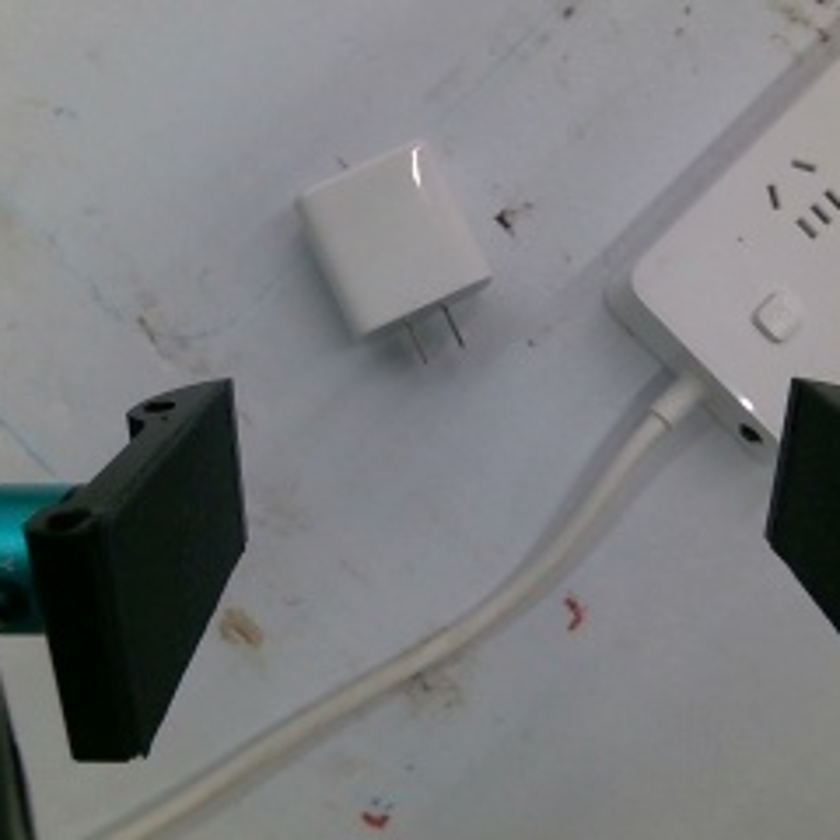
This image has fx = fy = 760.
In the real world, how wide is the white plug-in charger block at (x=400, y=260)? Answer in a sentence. My estimate is 5 centimeters.
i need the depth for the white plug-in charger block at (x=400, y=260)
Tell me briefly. Roughly 23 centimeters.
